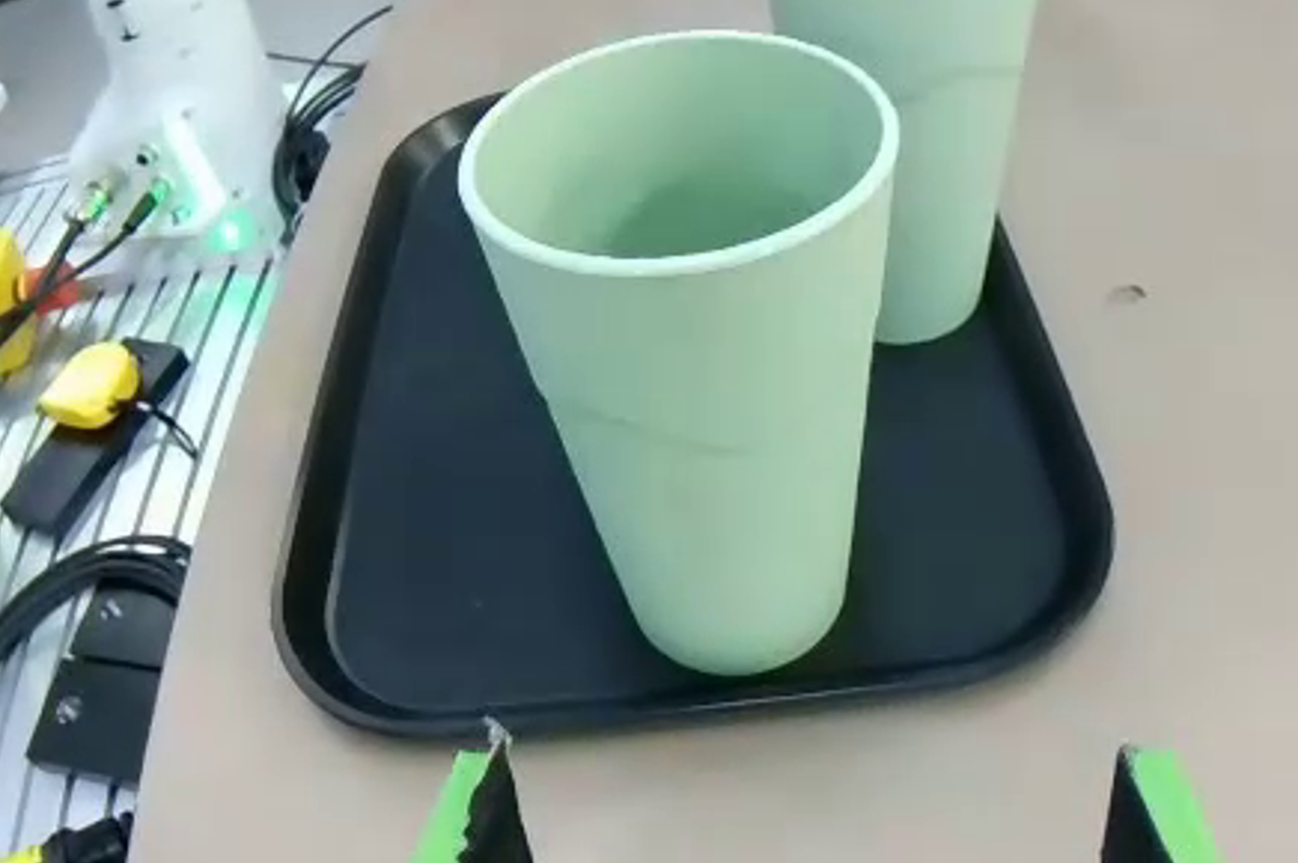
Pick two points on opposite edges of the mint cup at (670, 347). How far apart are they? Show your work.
True size ≈ 7.5 cm
Endpoints: (513, 329), (868, 370)
Size in the image = √((868 − 513)² + (370 − 329)²) = 357 px
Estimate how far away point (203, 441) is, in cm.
57.5
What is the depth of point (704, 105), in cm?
24.2
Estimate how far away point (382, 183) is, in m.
0.46
